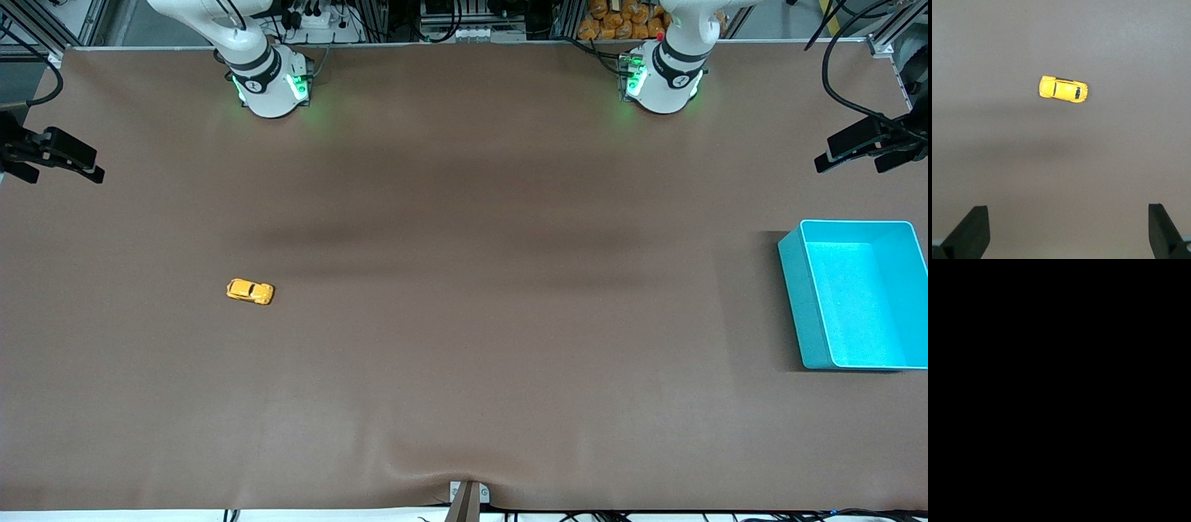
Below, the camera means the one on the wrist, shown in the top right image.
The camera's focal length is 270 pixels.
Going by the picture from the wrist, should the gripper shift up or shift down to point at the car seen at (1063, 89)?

In the wrist camera image, pointing straight at the car seen at (1063, 89) requires the gripper to move up.

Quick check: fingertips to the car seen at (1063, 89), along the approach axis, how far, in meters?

The forward offset of the car seen at (1063, 89) from the gripper's fingertips along the gripper's pointing direction is 0.418 m.

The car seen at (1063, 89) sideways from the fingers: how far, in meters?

I need to move sideways to line up with the car seen at (1063, 89), and the move is 0.035 m left.

